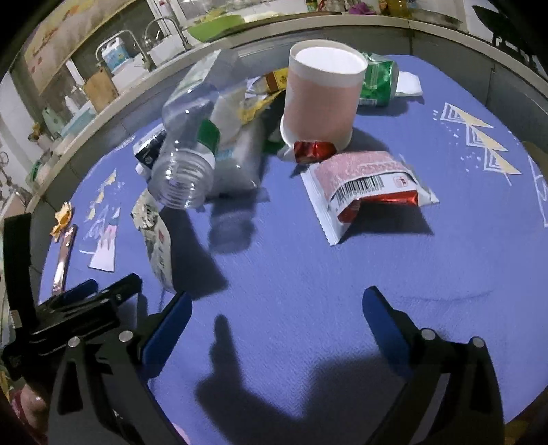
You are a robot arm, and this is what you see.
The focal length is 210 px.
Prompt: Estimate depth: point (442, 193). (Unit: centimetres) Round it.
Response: 11

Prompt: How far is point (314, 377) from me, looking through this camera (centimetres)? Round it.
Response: 9

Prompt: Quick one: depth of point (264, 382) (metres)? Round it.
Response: 0.09

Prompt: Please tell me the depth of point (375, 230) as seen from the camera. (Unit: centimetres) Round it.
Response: 12

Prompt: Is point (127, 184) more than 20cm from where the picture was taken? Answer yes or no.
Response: Yes.

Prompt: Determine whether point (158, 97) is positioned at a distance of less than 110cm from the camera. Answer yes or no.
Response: Yes.

